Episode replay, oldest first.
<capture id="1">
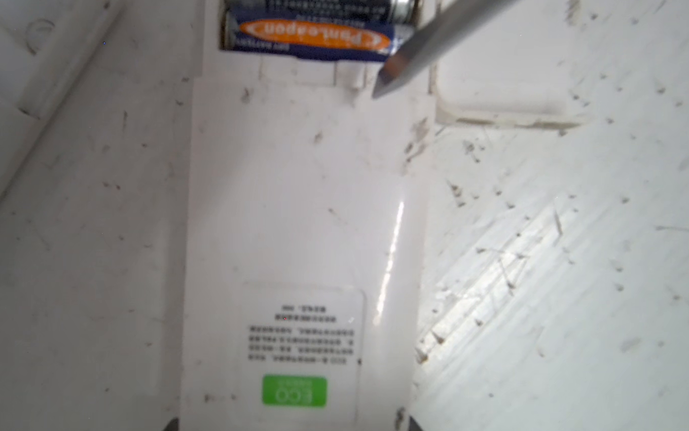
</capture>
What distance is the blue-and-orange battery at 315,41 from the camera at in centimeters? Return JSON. {"estimate_cm": 7.9}
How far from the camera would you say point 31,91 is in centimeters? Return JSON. {"estimate_cm": 7.8}
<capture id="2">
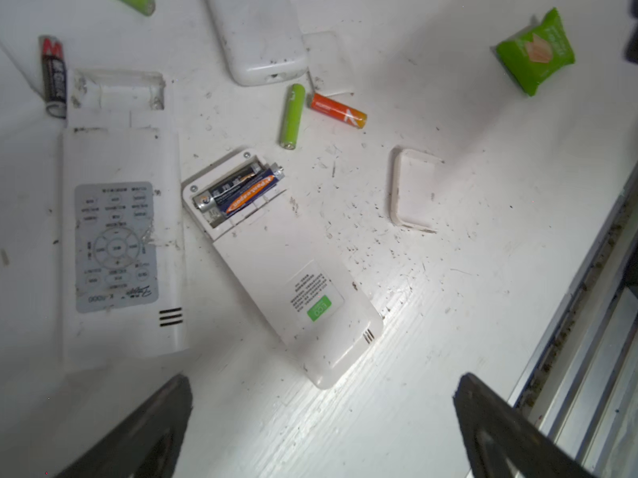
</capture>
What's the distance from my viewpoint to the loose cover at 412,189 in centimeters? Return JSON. {"estimate_cm": 20.4}
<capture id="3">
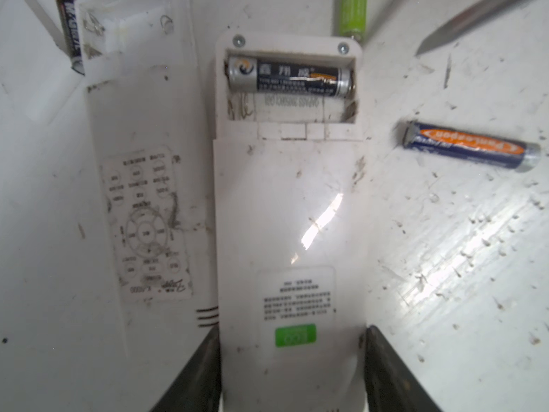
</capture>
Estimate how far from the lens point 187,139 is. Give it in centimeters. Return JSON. {"estimate_cm": 9.8}
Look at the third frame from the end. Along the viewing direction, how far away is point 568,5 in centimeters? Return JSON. {"estimate_cm": 9.6}
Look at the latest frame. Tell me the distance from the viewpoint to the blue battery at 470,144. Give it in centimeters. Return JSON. {"estimate_cm": 7.8}
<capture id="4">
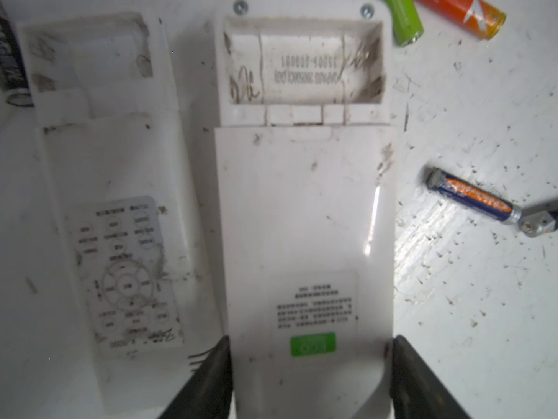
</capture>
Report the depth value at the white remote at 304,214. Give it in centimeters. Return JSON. {"estimate_cm": 7.9}
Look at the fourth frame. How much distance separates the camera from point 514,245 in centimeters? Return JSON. {"estimate_cm": 11.3}
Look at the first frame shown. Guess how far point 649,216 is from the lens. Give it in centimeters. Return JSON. {"estimate_cm": 9.8}
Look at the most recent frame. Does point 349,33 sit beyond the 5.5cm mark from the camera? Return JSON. {"estimate": true}
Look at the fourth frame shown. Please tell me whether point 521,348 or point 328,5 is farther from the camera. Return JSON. {"estimate": "point 521,348"}
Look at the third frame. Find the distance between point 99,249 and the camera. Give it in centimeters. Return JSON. {"estimate_cm": 13.5}
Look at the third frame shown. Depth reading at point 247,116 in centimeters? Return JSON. {"estimate_cm": 8.8}
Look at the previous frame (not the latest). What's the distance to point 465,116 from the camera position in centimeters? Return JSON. {"estimate_cm": 8.2}
